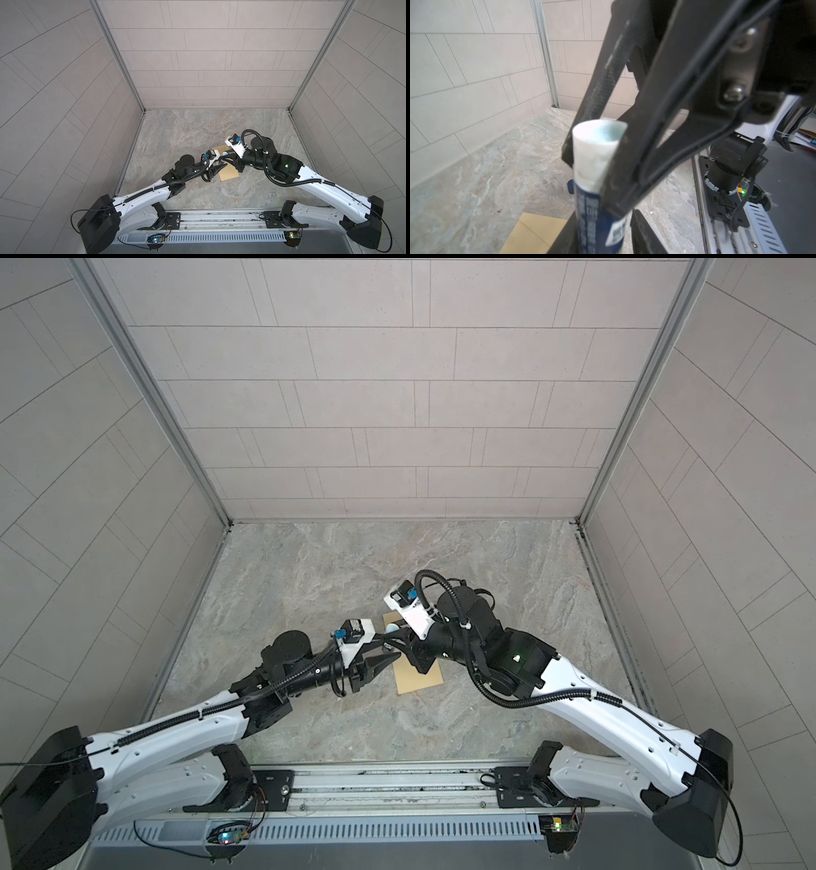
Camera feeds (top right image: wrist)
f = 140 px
Operator: Estimate how far from the lens the glue stick located at (x=596, y=154) is.
Robot: 4.8 cm
Operator: Estimate how far from the lens the envelope located at (x=533, y=233) is.
Robot: 29.3 cm
Operator: Determine the vertical component, in the gripper camera image, of the envelope located at (x=533, y=233)'s offset from the gripper's pointing line.
Robot: down: 21.2 cm
Operator: For alignment with the envelope located at (x=533, y=233), is a rightward move of the end effector required? True or false?
Robot: false
Operator: From the jaws, how far left or right is the glue stick located at (x=596, y=154)?
Robot: left: 0.3 cm
